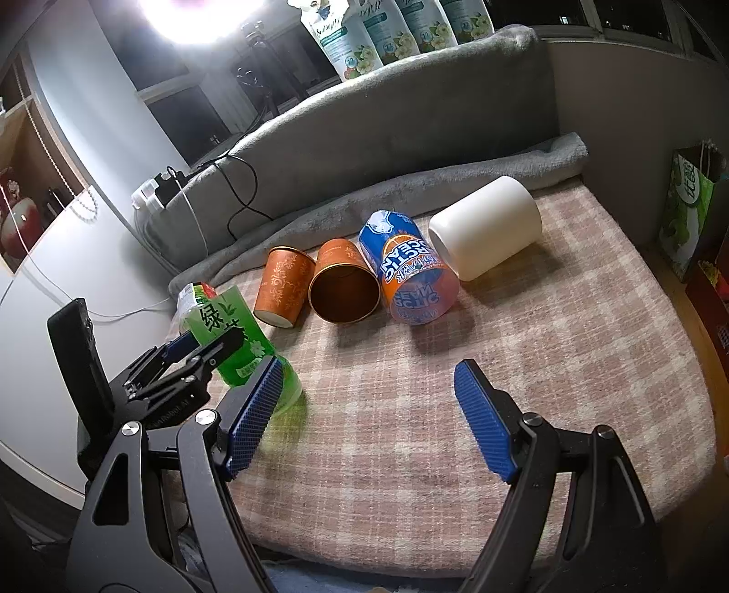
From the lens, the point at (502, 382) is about 18.6 cm away.
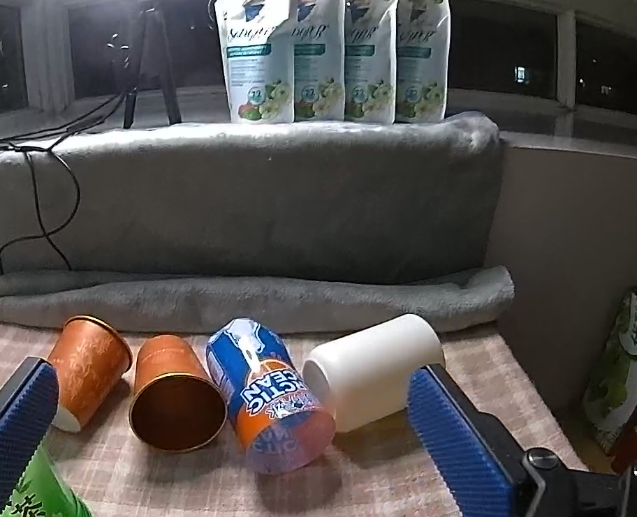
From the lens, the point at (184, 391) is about 31.5 cm away.
